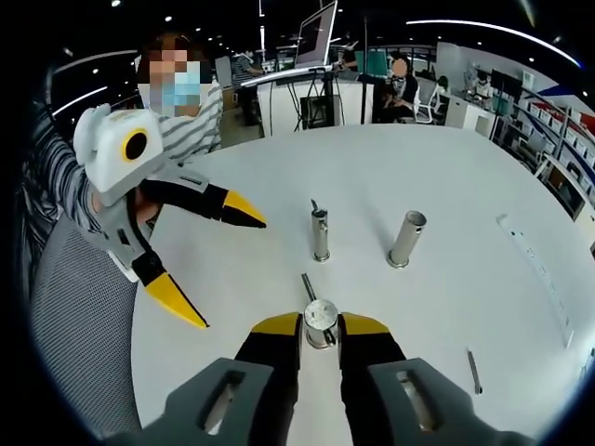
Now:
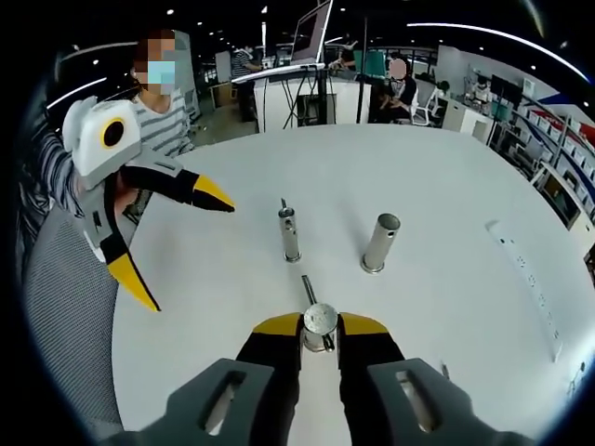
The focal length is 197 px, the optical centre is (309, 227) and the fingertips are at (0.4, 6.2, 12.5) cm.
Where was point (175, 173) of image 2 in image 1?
[202, 188]
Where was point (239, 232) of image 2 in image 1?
[263, 237]
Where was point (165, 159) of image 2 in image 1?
[190, 172]
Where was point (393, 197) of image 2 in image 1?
[407, 195]
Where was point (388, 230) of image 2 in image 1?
[416, 226]
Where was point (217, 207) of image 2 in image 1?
[247, 223]
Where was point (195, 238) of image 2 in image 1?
[218, 244]
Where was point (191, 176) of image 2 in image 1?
[220, 191]
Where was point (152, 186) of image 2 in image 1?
[176, 201]
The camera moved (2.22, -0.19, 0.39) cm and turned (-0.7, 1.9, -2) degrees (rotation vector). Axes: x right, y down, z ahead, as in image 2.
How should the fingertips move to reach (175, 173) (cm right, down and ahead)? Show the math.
Match in image 1: (202, 188)
Lens distortion: too large to triangulate
Depth ≈ 15.5 cm
Right of the camera ≈ -13.2 cm
Down from the camera ≈ -5.3 cm
Offset = (right, down, depth) − fingertips = (-13.2, -5.3, 15.5) − (0.4, 6.2, 12.5) = (-13.6, -11.5, 3.0) cm
Is that point where the fingertips would close? no
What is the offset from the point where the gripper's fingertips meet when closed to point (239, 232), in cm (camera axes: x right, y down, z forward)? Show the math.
Match in image 1: (263, 237)
Lens distortion: too large to triangulate
Depth ≈ 23.2 cm
Right of the camera ≈ -8.6 cm
Down from the camera ≈ 0.7 cm
Offset = (right, down, depth) − fingertips = (-8.6, 0.7, 23.2) − (0.4, 6.2, 12.5) = (-9.0, -5.5, 10.7) cm
Is that point where the fingertips would close? no
